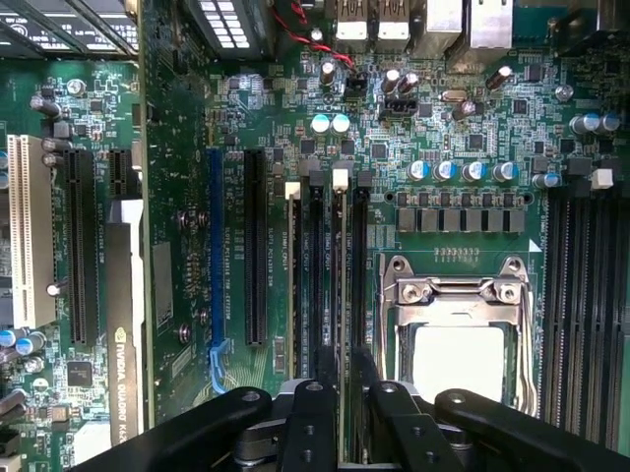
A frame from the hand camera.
Depth order question: does the surface at (20, 135) come after the surface at (130, 278) going away from the camera?
a. Yes b. No
-> a
Using depth, how far is the surface at (250, 457) from the surface at (604, 206)?
a. 0.191 m b. 0.887 m c. 0.532 m d. 0.319 m
-> a
Give the depth of the surface at (146, 441) relative to the camera.
a. 0.272 m b. 0.149 m c. 0.081 m d. 0.045 m
-> c
Which of the surface at (190, 115) and the surface at (604, 206) is at the front, depth-wise?
a. the surface at (604, 206) b. the surface at (190, 115)
-> b
